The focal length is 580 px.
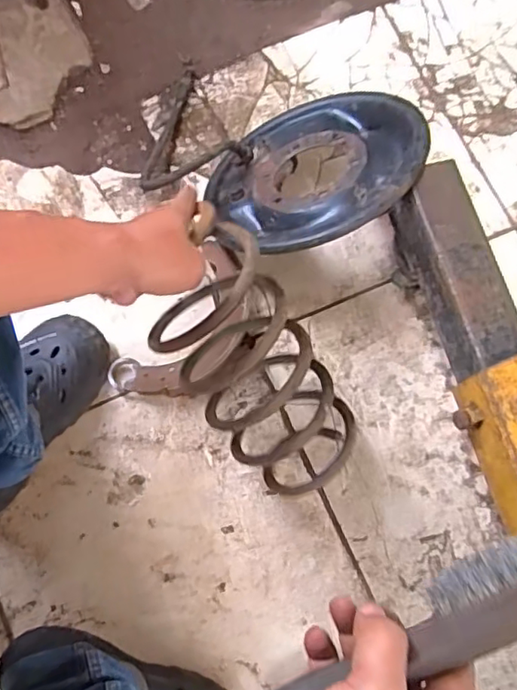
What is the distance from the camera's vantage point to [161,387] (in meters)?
0.71

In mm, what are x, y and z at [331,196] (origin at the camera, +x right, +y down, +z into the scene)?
(78, -158, 697)

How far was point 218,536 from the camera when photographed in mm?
674

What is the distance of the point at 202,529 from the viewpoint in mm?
676

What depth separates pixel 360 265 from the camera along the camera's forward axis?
2.660 feet

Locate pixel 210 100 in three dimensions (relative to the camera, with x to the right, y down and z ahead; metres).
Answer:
(-0.075, -0.337, 0.888)

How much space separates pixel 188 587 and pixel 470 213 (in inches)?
20.46

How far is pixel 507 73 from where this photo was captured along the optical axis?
3.034 ft

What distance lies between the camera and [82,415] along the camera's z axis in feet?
2.33

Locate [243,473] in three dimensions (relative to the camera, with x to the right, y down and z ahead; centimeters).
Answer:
(-2.2, 16.9, 70.6)

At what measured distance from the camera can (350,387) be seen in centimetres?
74.9

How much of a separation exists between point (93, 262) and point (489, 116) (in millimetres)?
729

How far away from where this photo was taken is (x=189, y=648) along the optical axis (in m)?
0.63

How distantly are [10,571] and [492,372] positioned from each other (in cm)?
57.7

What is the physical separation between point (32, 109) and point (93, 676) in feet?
2.43

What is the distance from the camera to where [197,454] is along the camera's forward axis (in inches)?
27.95
